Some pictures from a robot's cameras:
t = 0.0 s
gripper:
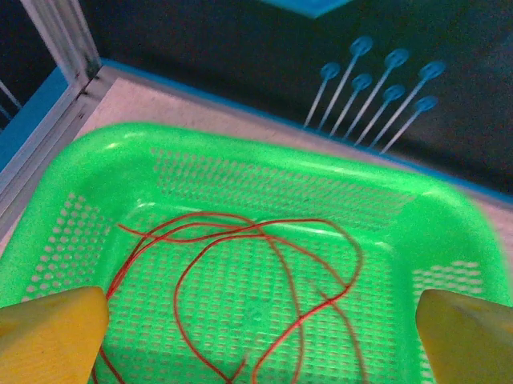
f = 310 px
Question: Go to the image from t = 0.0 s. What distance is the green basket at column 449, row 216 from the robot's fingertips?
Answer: 10.0 inches

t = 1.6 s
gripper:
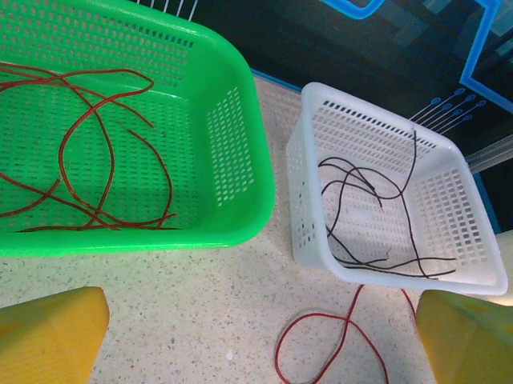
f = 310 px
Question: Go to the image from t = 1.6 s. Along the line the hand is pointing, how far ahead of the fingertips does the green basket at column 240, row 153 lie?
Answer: 10.4 inches

